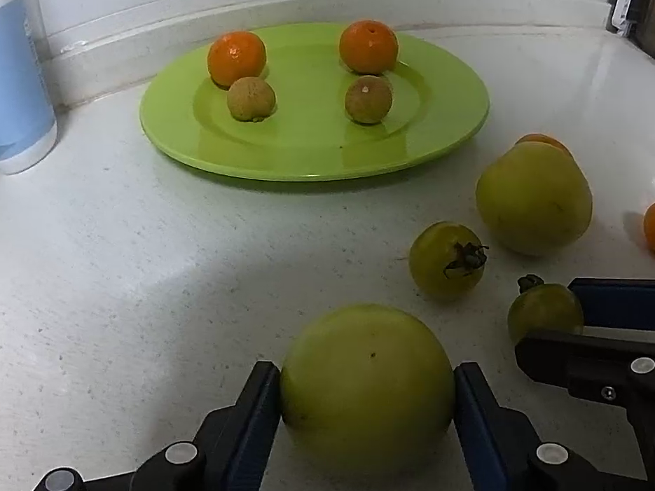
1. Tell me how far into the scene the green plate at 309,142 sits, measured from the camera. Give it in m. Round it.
0.23 m.
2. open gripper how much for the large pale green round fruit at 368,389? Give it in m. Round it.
0.04 m.
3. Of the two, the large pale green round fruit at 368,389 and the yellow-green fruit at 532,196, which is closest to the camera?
The large pale green round fruit.
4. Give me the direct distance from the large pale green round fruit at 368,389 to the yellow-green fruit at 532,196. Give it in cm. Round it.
10 cm.
